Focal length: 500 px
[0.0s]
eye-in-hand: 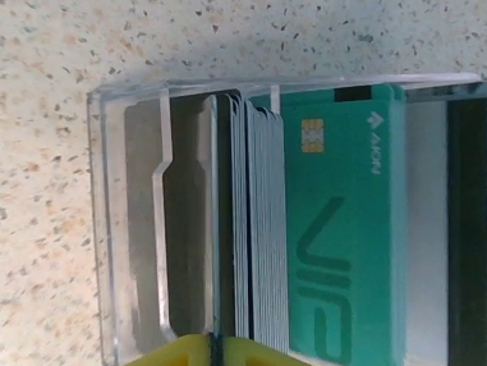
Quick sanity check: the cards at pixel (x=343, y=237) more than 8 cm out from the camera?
yes

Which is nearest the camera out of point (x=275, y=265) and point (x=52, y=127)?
point (x=275, y=265)

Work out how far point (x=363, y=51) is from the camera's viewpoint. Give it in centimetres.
22.1 cm

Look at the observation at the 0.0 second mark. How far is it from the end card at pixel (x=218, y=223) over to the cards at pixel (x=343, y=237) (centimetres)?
4.8 cm

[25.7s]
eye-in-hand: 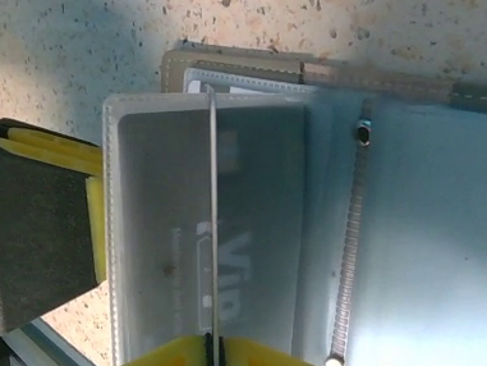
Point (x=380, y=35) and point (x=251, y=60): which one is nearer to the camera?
point (x=380, y=35)

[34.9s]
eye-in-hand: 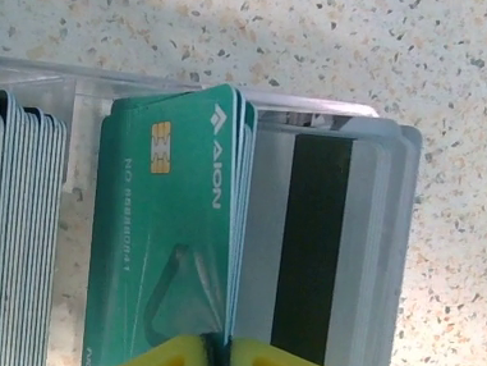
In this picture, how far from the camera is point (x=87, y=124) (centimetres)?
15.0 cm

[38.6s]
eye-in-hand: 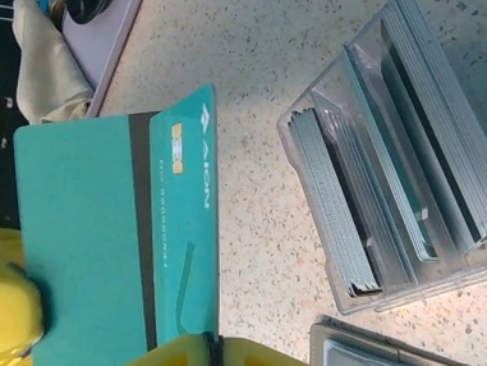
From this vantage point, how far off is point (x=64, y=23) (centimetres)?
62.9 cm

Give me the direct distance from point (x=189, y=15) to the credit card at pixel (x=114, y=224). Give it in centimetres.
31.8 cm

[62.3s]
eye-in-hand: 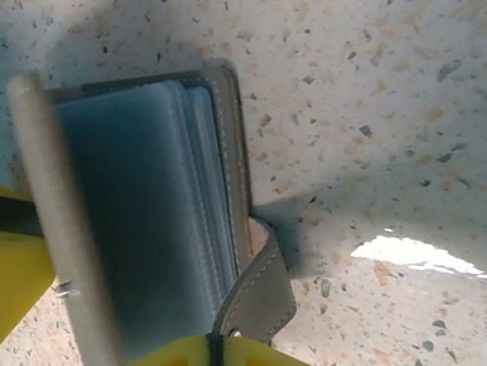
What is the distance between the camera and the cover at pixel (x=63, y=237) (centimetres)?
12.9 cm

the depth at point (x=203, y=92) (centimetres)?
13.0 cm

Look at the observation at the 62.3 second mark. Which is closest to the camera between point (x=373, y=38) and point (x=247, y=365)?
point (x=247, y=365)

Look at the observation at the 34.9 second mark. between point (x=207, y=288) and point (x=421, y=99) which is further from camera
point (x=421, y=99)

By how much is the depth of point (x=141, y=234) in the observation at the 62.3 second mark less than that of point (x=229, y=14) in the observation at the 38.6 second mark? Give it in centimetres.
22.8 cm

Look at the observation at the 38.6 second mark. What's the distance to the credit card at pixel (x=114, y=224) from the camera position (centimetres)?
13.0 cm

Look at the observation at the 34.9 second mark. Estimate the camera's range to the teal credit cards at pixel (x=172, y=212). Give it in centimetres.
10.1 cm

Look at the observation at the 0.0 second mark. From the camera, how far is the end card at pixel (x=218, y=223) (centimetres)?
13.4 cm

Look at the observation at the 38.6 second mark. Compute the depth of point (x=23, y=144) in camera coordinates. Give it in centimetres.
13.7 cm

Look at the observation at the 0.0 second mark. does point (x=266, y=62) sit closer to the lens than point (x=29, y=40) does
no

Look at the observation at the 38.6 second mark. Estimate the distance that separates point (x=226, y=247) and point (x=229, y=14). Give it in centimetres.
17.3 cm

